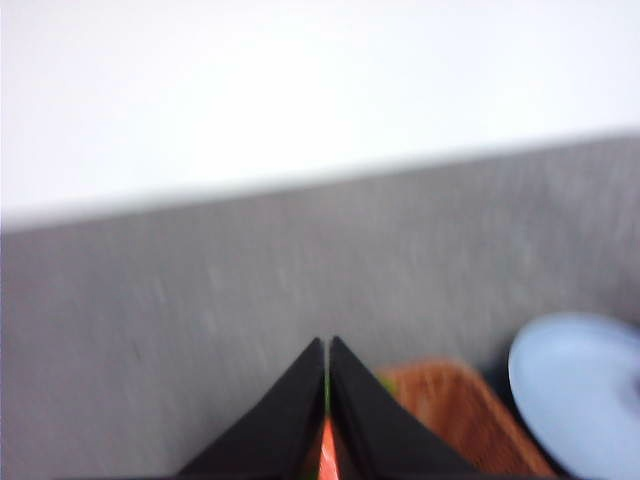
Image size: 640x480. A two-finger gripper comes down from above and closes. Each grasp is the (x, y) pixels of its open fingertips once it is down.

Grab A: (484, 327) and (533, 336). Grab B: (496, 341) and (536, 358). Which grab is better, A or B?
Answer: B

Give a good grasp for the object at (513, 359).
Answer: [[486, 359], [537, 373]]

